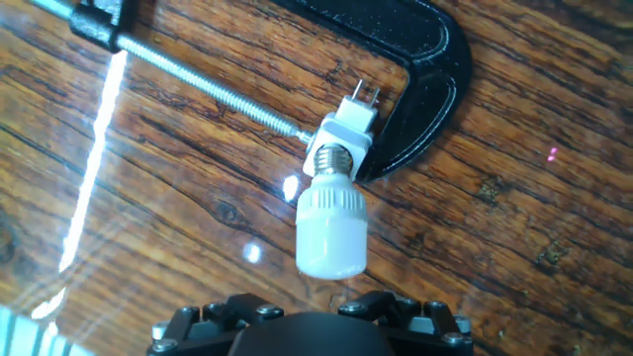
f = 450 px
From the lens, the light bulb is about 0.291m away.
Tip to tip, the light bulb measures about 0.093m.
A grasp on the light bulb requires a jaw opening of about 0.047m.
